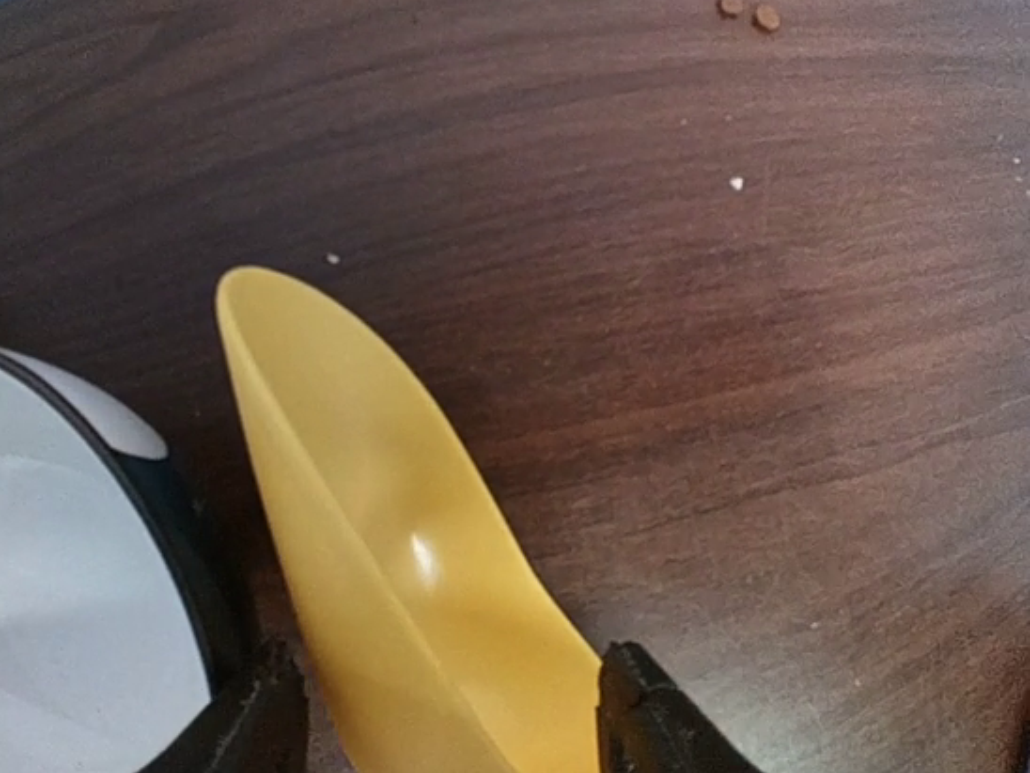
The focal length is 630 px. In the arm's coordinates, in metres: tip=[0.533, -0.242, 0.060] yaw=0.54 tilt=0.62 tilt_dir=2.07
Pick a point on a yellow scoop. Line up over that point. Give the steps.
Yellow scoop: at (448, 706)
Where the gripper would land: (451, 677)
Offset right in the picture ~ -0.002 m
Offset up in the picture ~ 0.003 m
Picture right, in the arm's axes = (cos(yaw), sin(yaw)) = (cos(0.54), sin(0.54)) = (0.858, 0.514)
Picture up, in the arm's axes = (-sin(yaw), cos(yaw)) = (-0.514, 0.858)
Move = offset right * picture right + offset up * picture up = -0.002 * (0.858, 0.514) + 0.003 * (-0.514, 0.858) = (-0.003, 0.002) m
Target = tip + move = (0.533, -0.242) + (-0.003, 0.002) = (0.530, -0.240) m
Length of the move = sqrt((-0.003)**2 + 0.002**2) = 0.004 m
Lined up to begin with (within 0.02 m)? 0.004 < 0.02, so yes
